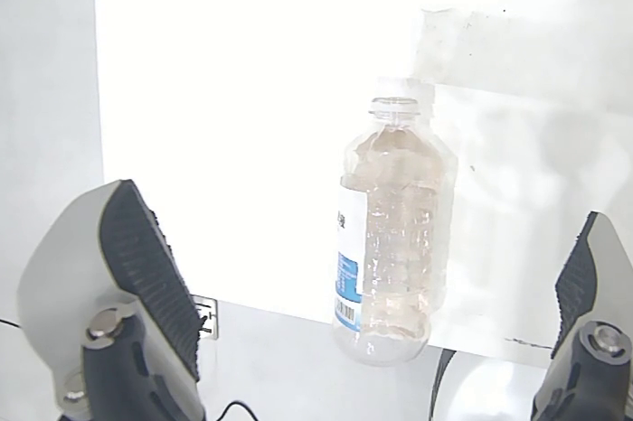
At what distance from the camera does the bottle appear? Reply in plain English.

The bottle appears at a camera distance of 8.9 inches.

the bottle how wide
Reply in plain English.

A grasp on the bottle requires a jaw opening of about 2.2 inches.

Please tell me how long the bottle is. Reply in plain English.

Taking its longest dimension, the bottle measures about 7.1 inches.

